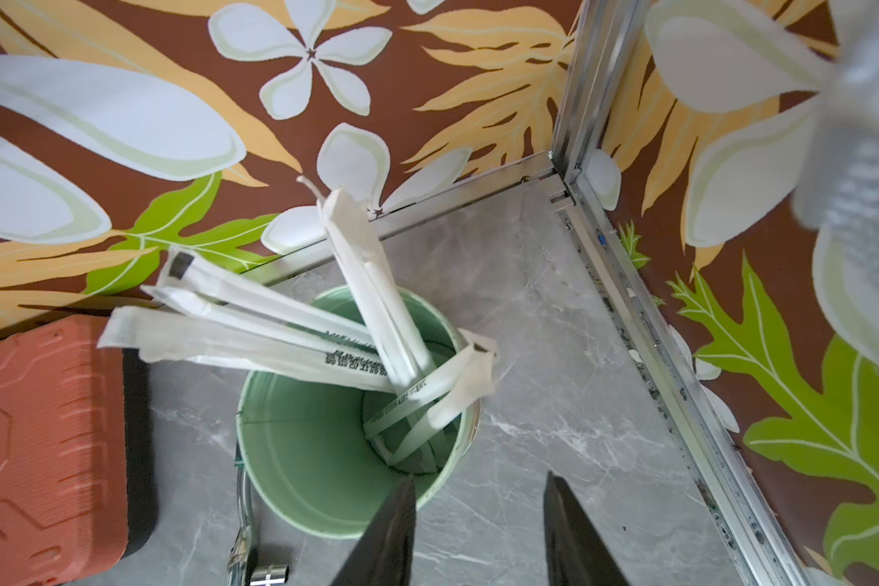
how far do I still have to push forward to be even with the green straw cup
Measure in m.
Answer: approx. 0.063 m
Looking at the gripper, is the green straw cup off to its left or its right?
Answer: left
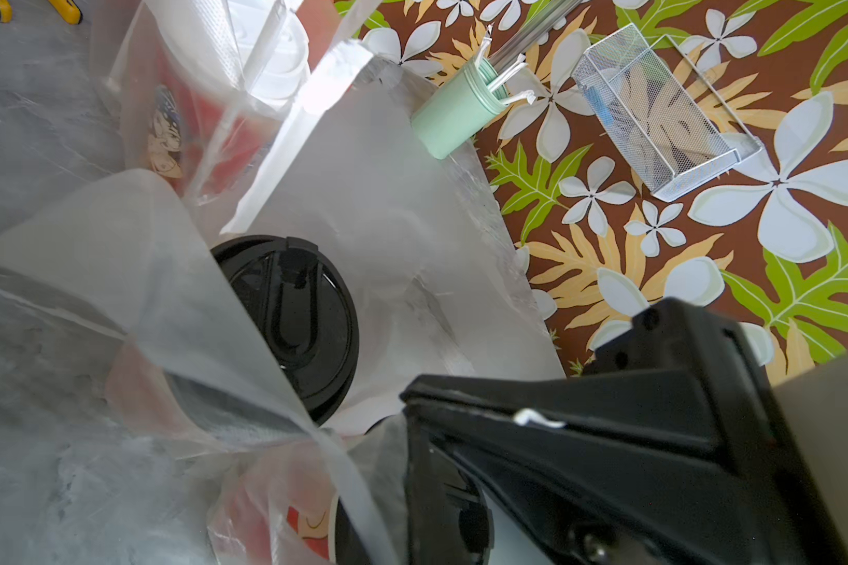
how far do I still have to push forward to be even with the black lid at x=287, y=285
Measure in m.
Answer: approx. 0.074 m
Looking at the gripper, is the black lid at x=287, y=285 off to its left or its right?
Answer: left
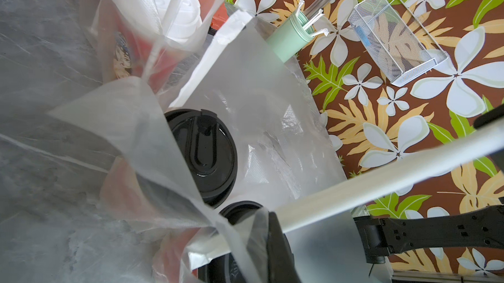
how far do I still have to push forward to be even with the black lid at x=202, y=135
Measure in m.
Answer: approx. 0.067 m
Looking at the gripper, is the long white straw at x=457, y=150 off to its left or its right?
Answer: right
